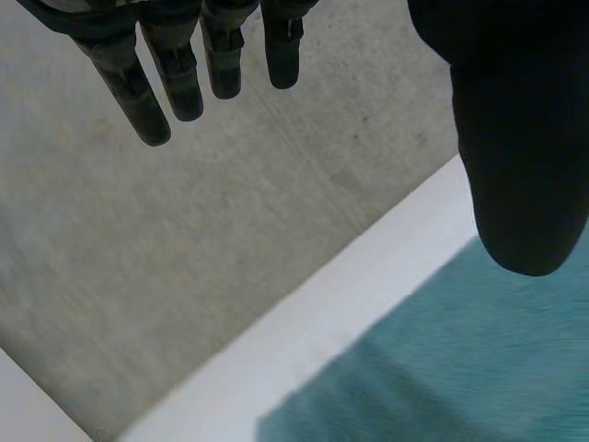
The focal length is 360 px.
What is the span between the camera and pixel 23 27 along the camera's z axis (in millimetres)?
545

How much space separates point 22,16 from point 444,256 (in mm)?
693

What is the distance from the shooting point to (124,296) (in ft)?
1.925

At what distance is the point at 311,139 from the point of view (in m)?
0.658

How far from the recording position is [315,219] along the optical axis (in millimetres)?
662

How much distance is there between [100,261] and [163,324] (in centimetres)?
14.3

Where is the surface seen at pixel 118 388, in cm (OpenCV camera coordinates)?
(-29.0, 26.9, 58.6)

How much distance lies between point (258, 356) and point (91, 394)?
0.297 m

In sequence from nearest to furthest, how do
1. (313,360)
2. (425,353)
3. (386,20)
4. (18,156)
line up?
(425,353) < (313,360) < (18,156) < (386,20)

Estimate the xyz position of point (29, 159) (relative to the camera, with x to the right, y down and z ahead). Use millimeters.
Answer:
(-408, -99, 550)

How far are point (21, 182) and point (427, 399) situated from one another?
0.620 m

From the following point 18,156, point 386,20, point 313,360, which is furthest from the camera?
point 386,20

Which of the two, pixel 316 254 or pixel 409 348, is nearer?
pixel 409 348

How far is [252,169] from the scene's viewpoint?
24.92 inches

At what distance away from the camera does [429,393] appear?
0.862ft

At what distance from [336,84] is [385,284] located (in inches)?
15.73

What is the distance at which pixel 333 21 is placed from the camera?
26.10 inches

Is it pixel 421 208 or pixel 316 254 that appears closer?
pixel 421 208

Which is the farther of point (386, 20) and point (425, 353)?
point (386, 20)

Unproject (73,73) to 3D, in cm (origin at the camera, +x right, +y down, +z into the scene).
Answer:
(-34.9, -23.7, 56.2)

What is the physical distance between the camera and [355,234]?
68.1cm

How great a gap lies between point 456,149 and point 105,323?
2.376ft

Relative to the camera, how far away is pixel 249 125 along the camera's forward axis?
0.631m
